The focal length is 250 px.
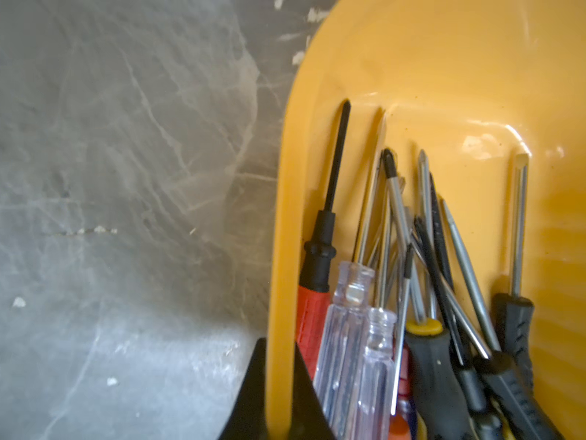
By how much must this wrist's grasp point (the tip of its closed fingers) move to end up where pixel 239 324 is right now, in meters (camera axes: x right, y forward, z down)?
(-0.016, 0.016, -0.004)

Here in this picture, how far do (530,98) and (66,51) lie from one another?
208 mm

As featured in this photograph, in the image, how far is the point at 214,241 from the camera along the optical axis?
105 millimetres

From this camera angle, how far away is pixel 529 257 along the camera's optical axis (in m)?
0.146

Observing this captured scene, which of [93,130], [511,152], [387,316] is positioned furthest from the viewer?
[511,152]

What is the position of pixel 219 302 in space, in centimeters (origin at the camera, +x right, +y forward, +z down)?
(-3.3, 10.8, 3.4)

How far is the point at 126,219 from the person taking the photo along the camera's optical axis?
9.5 cm

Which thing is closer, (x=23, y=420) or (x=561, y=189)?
(x=23, y=420)

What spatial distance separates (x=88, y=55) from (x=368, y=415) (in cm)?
17.8

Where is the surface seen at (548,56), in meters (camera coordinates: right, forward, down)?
(0.109, 0.114, -0.066)

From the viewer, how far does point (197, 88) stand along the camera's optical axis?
0.098m

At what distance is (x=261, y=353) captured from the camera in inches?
3.29

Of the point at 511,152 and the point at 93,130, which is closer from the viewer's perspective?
the point at 93,130

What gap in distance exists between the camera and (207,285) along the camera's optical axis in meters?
0.106

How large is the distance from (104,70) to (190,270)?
8.2 centimetres

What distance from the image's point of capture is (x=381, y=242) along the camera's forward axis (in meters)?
0.123

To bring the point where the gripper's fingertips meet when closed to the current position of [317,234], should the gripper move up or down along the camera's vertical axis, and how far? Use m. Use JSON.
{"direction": "up", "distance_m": 0.042}

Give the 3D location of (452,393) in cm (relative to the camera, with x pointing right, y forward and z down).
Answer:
(7.1, 11.9, 7.3)

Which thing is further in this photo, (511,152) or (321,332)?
(511,152)

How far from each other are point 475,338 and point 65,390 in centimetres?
18.6

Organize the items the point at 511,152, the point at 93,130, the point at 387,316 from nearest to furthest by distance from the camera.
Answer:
1. the point at 93,130
2. the point at 387,316
3. the point at 511,152

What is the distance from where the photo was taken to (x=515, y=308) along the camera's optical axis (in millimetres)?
137

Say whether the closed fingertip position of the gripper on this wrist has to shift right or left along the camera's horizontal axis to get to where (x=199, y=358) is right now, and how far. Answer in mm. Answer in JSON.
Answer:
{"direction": "left", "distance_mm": 34}

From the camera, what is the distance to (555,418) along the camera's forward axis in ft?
0.448

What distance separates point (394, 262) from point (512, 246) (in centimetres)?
7.1

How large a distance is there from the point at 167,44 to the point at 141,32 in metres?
0.010

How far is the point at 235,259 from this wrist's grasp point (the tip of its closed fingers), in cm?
3.9
